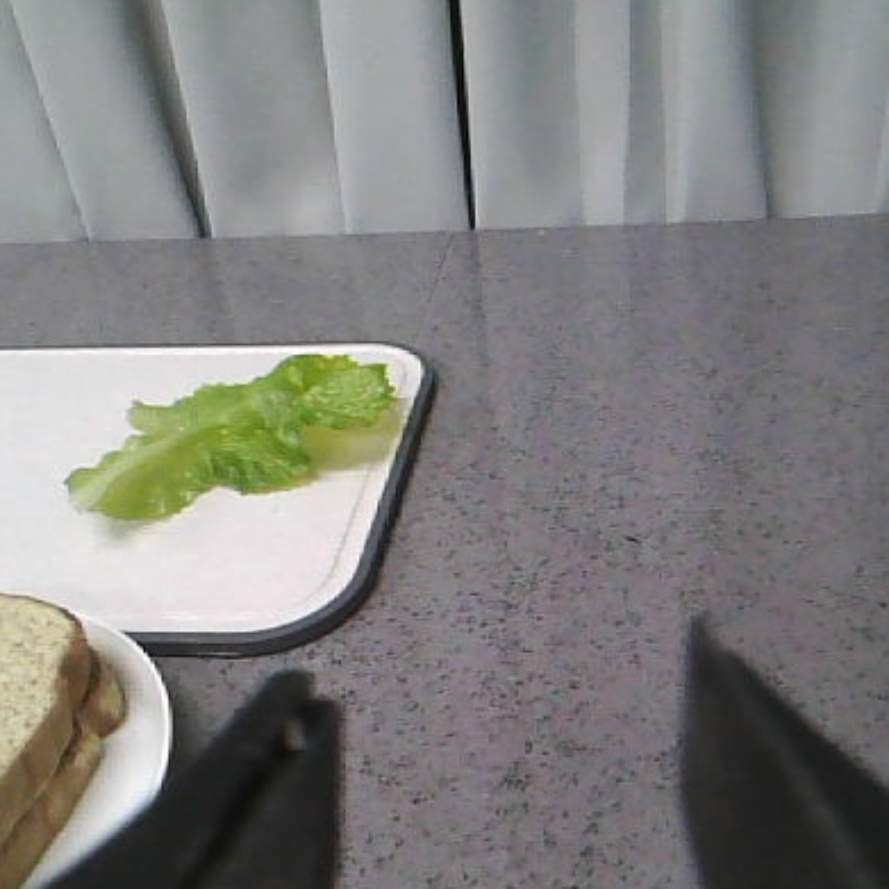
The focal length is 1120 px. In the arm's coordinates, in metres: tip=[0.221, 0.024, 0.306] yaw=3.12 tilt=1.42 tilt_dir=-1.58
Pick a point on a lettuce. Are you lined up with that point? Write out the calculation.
Lettuce: at (233, 435)
Spot straight below the gripper: below the picture
Offset right in the picture ~ -0.140 m
Offset up in the picture ~ 0.370 m
Picture right, in the arm's axes = (cos(yaw), sin(yaw)) = (cos(3.12), sin(3.12)) = (-1.000, 0.022)
Picture up, in the arm's axes = (-sin(yaw), cos(yaw)) = (-0.022, -1.000)
Move = offset right * picture right + offset up * picture up = -0.140 * (-1.000, 0.022) + 0.370 * (-0.022, -1.000) = (0.132, -0.373) m
Target = tip + move = (0.221, 0.024) + (0.132, -0.373) = (0.353, -0.349) m
Length of the move = sqrt(0.132**2 + (-0.373)**2) = 0.396 m
Lined up (within 0.02 m)? 0.396 >= 0.02, so no
